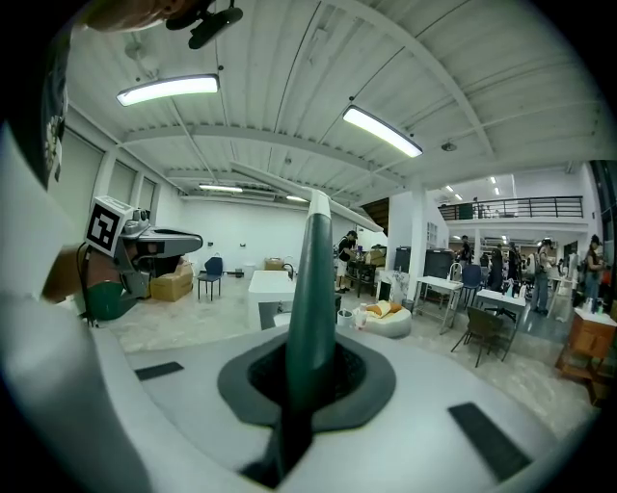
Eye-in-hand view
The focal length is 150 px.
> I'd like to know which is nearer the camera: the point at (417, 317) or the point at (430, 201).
the point at (417, 317)
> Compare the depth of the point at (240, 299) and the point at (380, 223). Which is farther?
the point at (380, 223)
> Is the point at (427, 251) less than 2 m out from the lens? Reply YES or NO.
NO
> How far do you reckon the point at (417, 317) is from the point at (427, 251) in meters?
approximately 1.38 m
